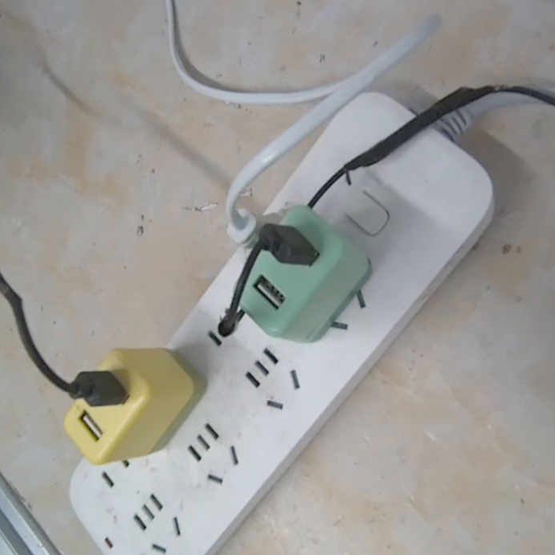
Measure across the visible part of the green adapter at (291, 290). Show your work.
Actual size ≈ 4.0 cm
Opposite edges: (262, 329), (338, 230)
Apparent size = √((338 - 262)² + (329 - 230)²) = 125 px
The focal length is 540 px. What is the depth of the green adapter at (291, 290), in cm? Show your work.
Depth = focal length × actual size / apparent size = 540 × 4.0 / 125 = 17.3 cm
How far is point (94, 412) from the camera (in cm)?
20.1
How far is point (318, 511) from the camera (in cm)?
24.1
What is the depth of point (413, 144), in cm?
20.8
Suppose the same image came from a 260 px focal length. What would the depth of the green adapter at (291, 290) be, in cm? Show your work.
Depth = focal length × actual size / apparent size = 260 × 4.0 / 125 = 8.3 cm
